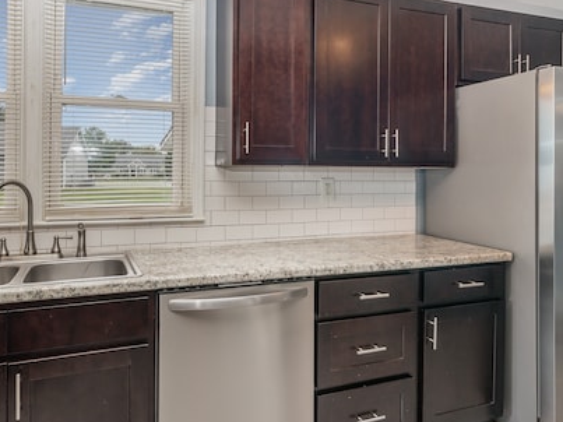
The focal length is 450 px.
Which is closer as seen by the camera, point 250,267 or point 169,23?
point 250,267

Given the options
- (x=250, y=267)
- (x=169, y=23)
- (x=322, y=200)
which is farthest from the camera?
(x=322, y=200)

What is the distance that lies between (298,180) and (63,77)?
141 centimetres

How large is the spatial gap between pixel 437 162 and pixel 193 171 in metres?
1.39

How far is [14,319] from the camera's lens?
4.79 feet

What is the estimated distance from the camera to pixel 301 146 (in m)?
2.24

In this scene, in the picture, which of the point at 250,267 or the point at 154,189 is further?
the point at 154,189

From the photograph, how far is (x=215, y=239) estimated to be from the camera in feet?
8.18

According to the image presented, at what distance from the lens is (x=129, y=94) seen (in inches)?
89.3

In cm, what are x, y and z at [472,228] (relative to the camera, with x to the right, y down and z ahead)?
(106, 9, 261)

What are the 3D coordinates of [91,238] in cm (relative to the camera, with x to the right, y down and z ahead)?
(-97, 14, 221)

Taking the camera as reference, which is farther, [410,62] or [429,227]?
[429,227]

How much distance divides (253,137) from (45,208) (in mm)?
1083

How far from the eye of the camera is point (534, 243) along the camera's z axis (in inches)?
88.2

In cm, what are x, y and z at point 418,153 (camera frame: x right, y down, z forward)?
(76, -33, 256)

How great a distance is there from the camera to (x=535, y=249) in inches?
88.1

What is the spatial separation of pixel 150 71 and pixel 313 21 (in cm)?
89

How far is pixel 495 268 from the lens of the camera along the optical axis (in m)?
2.37

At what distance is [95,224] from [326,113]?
130cm

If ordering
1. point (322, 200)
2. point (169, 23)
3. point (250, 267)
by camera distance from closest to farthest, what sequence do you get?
point (250, 267) → point (169, 23) → point (322, 200)

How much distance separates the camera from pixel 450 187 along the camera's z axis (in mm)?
2778

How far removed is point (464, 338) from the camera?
2.29 m

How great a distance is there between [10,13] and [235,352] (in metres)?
1.89
